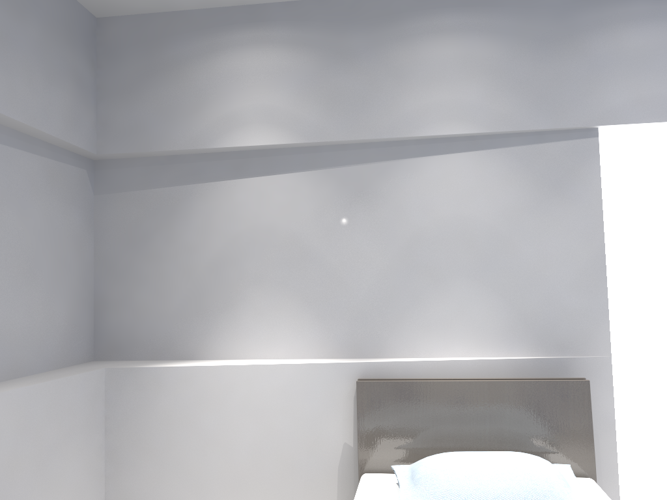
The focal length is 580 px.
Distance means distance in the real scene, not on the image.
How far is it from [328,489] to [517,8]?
2512 millimetres

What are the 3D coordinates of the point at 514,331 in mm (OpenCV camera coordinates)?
(880, 396, 2801)

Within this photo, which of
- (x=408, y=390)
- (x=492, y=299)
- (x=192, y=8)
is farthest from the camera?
(x=192, y=8)

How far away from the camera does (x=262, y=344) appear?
2985mm

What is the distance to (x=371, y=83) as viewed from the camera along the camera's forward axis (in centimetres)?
292

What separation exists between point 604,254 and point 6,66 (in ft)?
9.13

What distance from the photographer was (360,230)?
295 centimetres

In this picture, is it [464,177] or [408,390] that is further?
[464,177]

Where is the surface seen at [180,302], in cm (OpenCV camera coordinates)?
(-81, 28, 307)

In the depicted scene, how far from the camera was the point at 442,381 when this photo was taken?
103 inches

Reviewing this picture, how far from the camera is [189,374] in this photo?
279cm

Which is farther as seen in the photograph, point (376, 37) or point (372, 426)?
point (376, 37)

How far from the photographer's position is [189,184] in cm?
310

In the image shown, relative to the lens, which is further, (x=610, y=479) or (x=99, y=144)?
(x=99, y=144)

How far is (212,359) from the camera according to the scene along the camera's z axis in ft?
9.91

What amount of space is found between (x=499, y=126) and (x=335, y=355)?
1.40 metres

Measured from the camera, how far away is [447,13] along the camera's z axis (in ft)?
9.50

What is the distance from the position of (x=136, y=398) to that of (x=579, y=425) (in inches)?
80.5

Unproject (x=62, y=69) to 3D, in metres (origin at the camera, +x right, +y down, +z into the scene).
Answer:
(-1.31, -0.87, 2.78)

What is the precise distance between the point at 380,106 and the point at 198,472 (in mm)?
1999

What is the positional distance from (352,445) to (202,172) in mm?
1596

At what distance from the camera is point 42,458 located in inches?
93.2

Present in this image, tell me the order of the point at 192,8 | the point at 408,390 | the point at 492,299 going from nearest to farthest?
the point at 408,390, the point at 492,299, the point at 192,8
